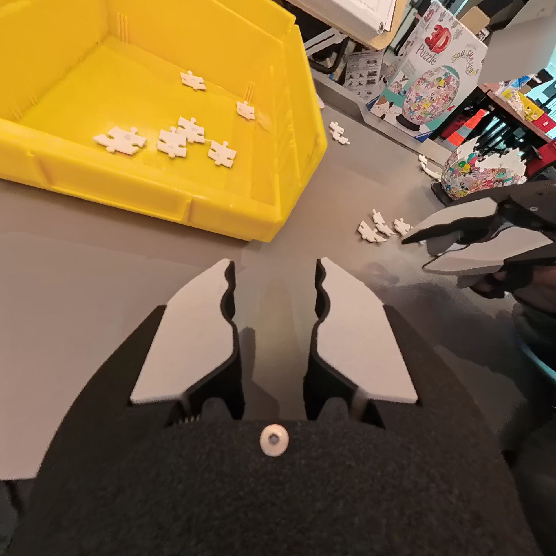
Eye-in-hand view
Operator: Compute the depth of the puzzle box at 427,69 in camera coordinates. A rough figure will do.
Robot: Roughly 20 inches.
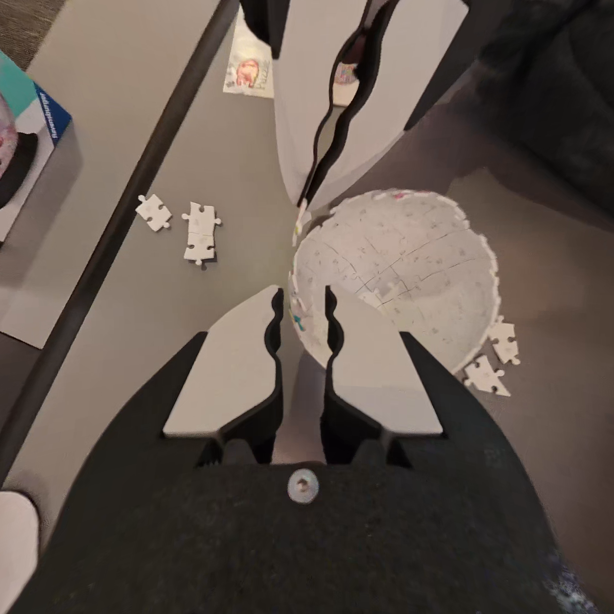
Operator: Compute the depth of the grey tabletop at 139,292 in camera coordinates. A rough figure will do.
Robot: Roughly 10 inches.
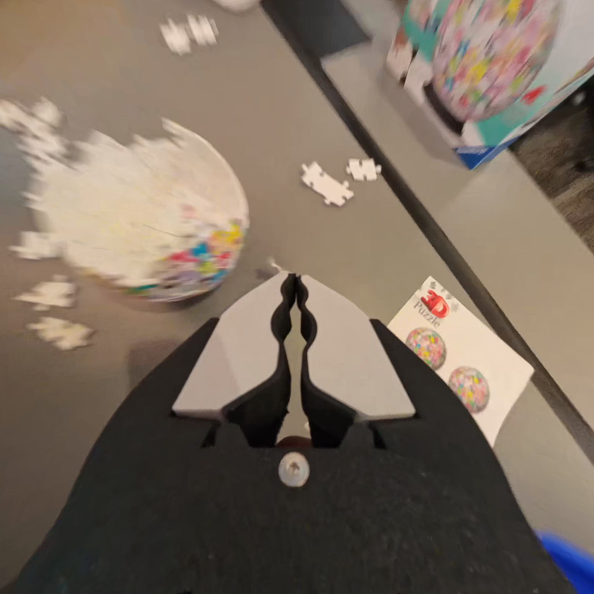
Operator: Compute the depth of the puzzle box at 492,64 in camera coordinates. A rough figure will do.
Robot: Roughly 10 inches.
